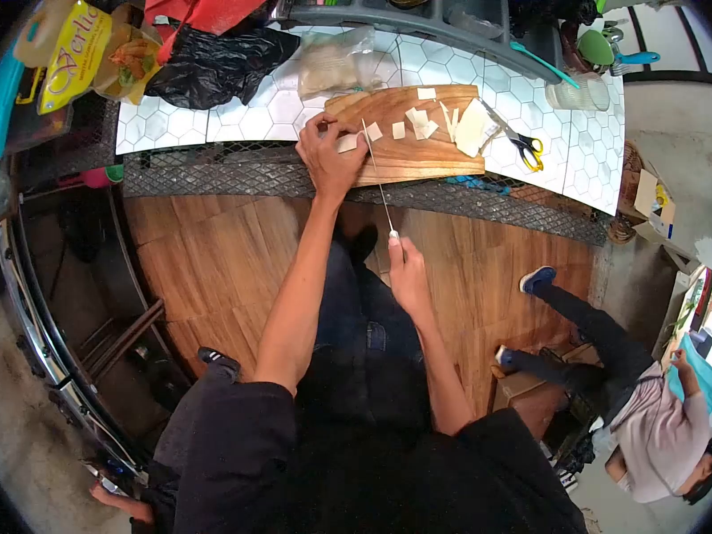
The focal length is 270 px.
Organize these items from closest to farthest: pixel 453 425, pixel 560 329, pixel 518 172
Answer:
pixel 453 425
pixel 518 172
pixel 560 329

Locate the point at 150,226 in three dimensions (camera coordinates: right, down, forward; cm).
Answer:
(-113.4, -23.0, 117.9)

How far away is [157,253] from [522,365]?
7.556ft

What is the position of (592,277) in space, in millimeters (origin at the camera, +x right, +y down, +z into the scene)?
(1752, 71, 1451)

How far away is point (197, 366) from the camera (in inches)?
59.82

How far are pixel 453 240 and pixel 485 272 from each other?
28.2cm

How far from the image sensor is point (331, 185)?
0.405 m

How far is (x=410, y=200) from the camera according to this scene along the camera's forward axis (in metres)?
0.479

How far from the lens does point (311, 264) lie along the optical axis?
36.0 centimetres

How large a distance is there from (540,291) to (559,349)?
2.134 feet

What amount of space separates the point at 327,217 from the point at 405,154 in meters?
0.172

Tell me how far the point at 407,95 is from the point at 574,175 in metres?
0.425

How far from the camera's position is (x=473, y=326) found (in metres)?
1.485

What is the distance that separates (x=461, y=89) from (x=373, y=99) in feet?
0.522

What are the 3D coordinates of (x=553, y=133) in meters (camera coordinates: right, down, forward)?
(0.424, -0.292, 0.419)

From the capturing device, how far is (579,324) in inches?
57.75

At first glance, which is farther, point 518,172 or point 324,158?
point 518,172

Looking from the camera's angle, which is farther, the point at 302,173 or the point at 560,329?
the point at 560,329

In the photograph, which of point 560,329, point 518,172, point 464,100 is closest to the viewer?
point 464,100

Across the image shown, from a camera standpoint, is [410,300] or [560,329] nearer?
[410,300]

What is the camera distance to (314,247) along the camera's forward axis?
0.371m

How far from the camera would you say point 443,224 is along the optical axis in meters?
1.263

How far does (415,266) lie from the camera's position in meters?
0.398
